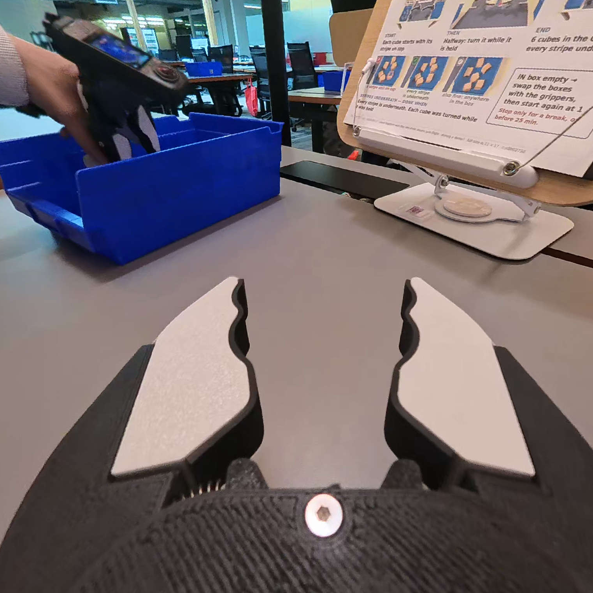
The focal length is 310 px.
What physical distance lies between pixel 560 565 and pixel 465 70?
37.7cm

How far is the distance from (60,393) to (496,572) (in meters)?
0.262

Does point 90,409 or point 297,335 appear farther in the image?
point 297,335

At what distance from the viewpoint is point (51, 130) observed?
38.85 inches

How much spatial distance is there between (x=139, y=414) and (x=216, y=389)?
0.055 ft

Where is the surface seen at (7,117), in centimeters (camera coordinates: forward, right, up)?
(117.3, -97.8, 61.2)

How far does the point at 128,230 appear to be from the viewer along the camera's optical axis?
1.129 ft

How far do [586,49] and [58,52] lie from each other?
47.5 centimetres

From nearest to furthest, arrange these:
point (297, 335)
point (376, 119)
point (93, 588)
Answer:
point (93, 588)
point (297, 335)
point (376, 119)

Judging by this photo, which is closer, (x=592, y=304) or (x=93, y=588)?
(x=93, y=588)

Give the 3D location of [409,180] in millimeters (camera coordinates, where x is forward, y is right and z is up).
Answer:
(547, 205, 208)

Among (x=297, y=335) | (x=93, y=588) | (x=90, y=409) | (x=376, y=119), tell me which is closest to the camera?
(x=93, y=588)

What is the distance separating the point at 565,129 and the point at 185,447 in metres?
0.322

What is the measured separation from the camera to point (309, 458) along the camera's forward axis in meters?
0.174

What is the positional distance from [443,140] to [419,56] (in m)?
0.109

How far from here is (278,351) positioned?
0.791 feet

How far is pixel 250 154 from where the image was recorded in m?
0.427

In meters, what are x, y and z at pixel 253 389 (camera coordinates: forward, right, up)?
(0.077, -0.010, -0.023)

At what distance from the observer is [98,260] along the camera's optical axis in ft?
1.220

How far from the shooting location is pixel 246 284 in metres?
0.316

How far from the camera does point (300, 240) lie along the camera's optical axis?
384 millimetres

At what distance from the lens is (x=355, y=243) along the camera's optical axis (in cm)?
37.1

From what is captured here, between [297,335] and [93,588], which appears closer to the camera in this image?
[93,588]
